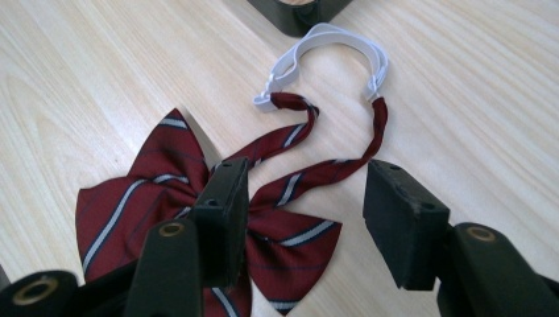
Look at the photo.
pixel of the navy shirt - Navy shirt not visible
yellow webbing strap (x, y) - No yellow webbing strap in view
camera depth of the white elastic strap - 18.0 cm
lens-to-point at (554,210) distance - 15.4 cm
